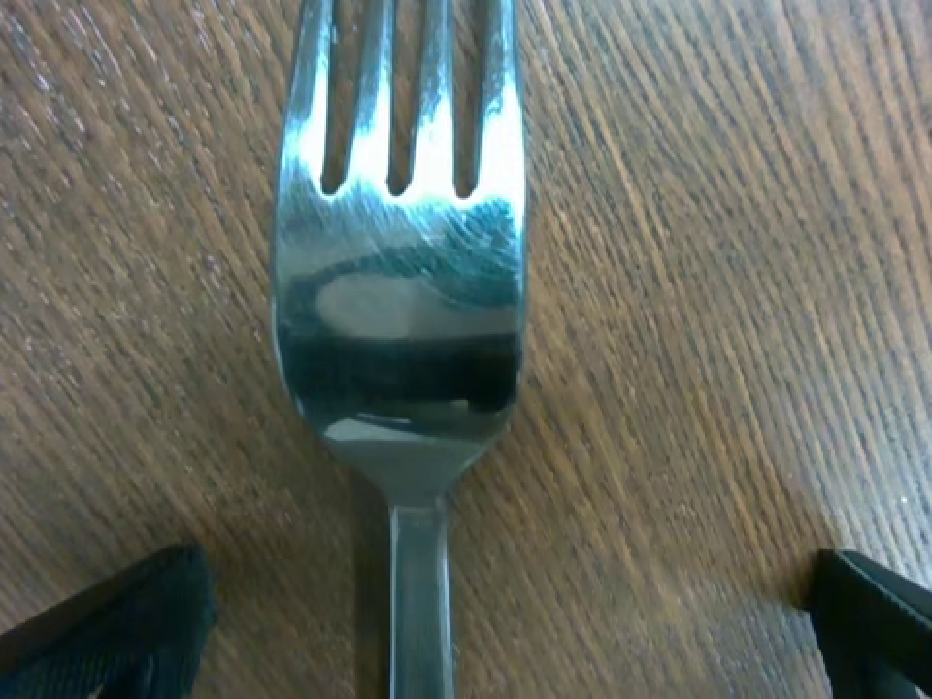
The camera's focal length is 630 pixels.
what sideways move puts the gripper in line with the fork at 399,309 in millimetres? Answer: It comes to 12 millimeters to the left.
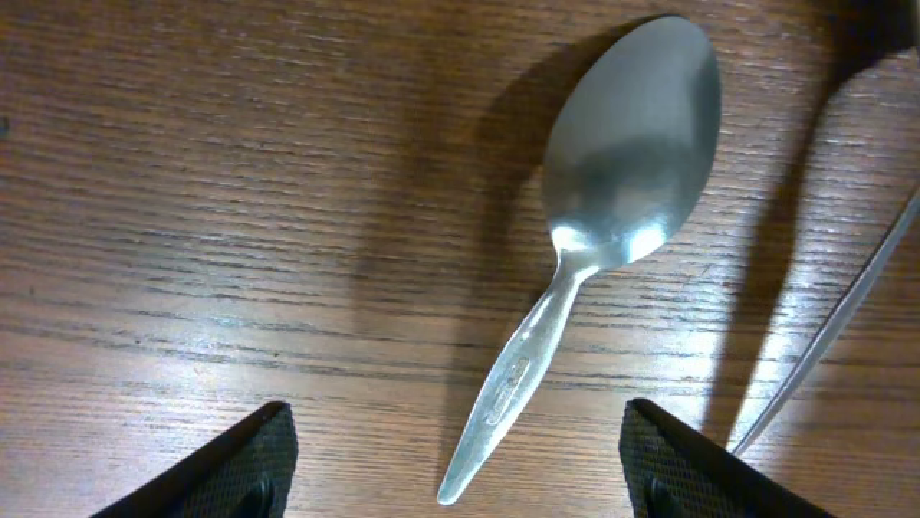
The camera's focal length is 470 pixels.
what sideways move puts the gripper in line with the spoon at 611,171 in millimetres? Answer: It comes to 29 millimeters to the right.
